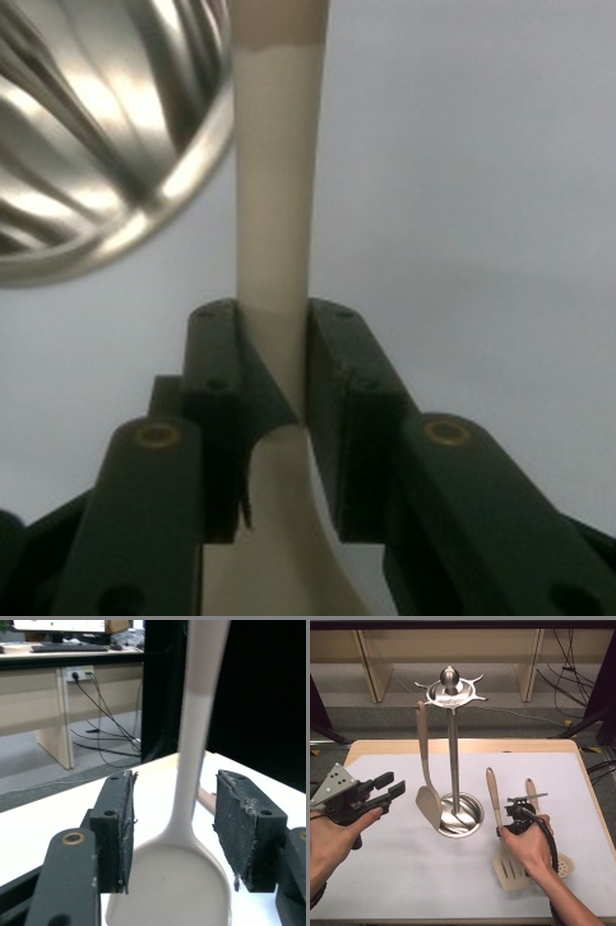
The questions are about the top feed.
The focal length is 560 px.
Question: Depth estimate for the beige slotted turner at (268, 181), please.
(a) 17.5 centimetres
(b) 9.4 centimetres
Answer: b

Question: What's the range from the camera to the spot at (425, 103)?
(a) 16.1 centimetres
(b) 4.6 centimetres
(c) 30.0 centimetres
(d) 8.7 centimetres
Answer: a

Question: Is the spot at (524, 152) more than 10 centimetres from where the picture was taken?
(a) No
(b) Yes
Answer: b

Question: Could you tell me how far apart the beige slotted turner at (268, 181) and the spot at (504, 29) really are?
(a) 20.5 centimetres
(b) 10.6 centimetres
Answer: b

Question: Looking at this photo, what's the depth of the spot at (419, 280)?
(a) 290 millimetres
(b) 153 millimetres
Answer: b

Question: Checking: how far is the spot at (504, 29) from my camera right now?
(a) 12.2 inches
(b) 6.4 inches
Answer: b

